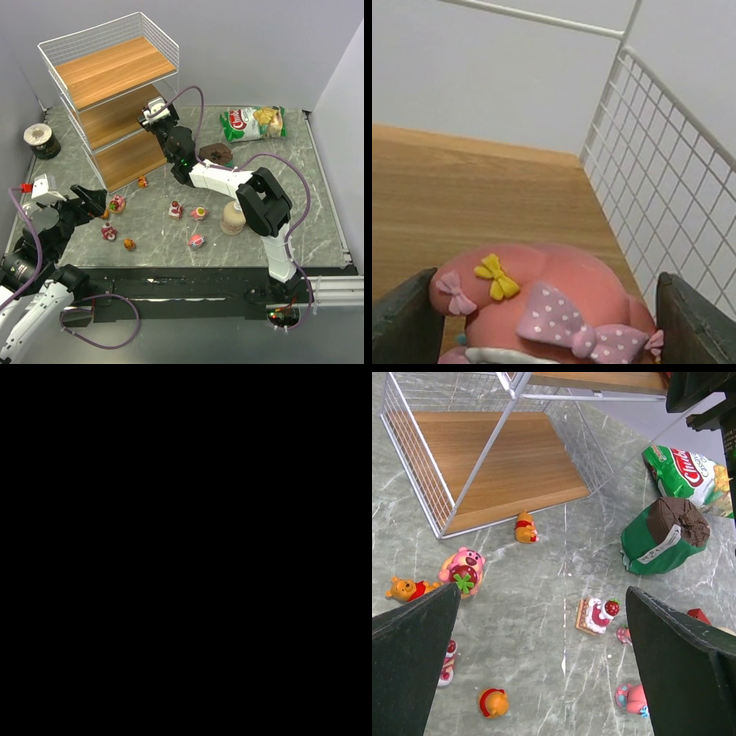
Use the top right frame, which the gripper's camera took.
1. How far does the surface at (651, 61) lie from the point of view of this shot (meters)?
0.259 m
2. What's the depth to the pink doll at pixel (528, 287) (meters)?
0.126 m
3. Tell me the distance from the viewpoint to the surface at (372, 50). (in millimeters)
269 mm
